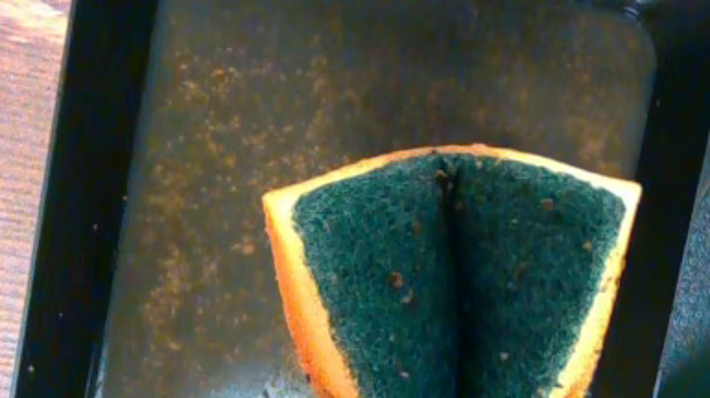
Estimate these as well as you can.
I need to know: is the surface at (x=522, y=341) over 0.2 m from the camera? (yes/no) no
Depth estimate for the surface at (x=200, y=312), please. The camera is 21.4 cm from the surface at (x=200, y=312).
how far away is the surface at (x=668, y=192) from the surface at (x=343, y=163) The distance is about 11.0 cm.
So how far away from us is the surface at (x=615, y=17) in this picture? Looks like 20.9 cm.
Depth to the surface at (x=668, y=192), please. 18.6 cm from the camera.
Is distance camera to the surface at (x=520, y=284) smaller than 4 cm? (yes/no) no
